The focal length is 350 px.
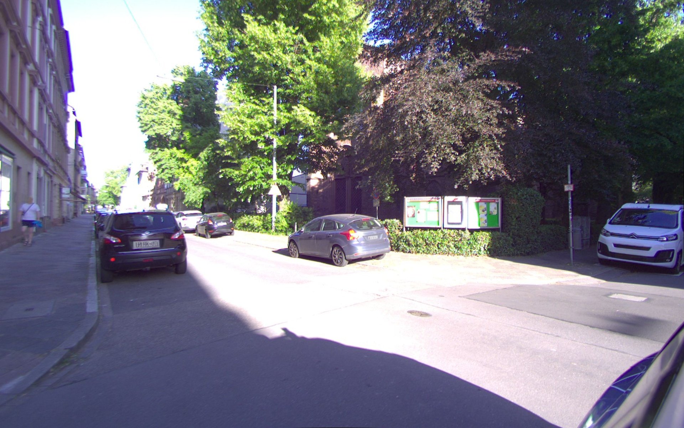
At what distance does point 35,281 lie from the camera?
7.23 m

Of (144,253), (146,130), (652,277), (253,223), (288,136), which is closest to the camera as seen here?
(144,253)

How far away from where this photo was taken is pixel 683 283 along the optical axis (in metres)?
8.01

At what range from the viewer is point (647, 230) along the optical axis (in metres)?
10.1

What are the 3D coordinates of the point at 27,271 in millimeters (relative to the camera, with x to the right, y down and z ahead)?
(-7177, 1383, 8191)

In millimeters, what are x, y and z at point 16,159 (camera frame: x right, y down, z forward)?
(-12648, -1914, 13931)

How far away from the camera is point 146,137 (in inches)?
1546

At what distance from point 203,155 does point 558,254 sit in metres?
27.6

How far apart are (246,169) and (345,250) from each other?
1474 cm

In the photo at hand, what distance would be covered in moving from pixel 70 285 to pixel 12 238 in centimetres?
949

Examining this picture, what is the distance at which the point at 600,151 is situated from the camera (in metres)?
13.4

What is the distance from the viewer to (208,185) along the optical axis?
102 ft

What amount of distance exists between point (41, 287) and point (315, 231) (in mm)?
6900

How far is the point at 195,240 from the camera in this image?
63.3 ft

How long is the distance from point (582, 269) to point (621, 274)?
949 mm

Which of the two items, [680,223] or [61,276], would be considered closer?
[61,276]

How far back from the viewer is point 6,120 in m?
11.7

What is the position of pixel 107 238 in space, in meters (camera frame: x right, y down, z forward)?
(-4.91, 0.59, 7.56)

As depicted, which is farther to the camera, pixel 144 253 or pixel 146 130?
pixel 146 130

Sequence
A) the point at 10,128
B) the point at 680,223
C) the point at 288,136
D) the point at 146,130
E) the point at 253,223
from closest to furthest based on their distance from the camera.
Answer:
the point at 680,223 → the point at 10,128 → the point at 288,136 → the point at 253,223 → the point at 146,130

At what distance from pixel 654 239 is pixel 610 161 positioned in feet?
17.5

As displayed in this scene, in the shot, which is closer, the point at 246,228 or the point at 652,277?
the point at 652,277

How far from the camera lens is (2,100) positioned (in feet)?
38.0
